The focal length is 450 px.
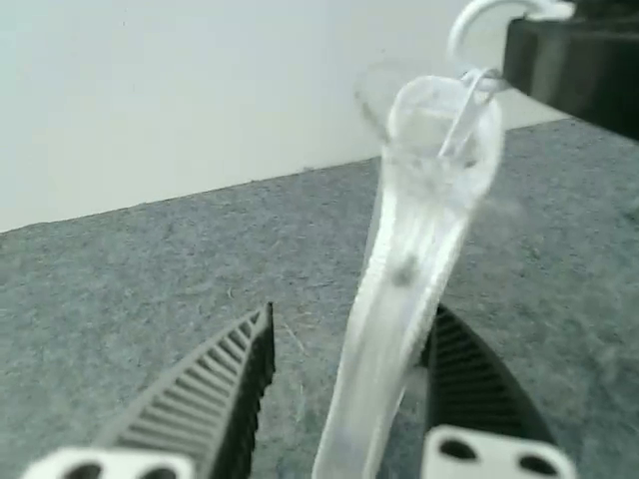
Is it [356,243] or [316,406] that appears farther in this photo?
[356,243]

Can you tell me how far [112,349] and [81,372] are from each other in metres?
0.026

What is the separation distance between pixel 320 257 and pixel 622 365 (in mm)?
224

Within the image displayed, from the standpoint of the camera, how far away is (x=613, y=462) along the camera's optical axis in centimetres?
24.8

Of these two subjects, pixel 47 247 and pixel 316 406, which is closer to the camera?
pixel 316 406

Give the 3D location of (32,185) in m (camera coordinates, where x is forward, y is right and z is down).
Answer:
(0.459, -0.292, -0.057)

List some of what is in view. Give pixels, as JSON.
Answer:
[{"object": "pouch", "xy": [399, 289]}]

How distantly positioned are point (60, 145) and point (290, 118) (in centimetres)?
23.1

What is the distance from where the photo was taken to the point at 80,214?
19.35 inches

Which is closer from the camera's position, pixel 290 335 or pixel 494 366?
pixel 494 366

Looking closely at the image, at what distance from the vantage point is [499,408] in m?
0.088

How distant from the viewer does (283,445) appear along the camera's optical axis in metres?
0.263

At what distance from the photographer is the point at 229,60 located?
44.1 cm

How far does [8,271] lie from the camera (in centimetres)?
41.7

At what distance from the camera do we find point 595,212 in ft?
1.317

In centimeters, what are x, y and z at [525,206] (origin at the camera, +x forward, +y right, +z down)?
(41.3, 18.7, -3.3)

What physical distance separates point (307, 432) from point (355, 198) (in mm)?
237

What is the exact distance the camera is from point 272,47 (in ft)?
1.453
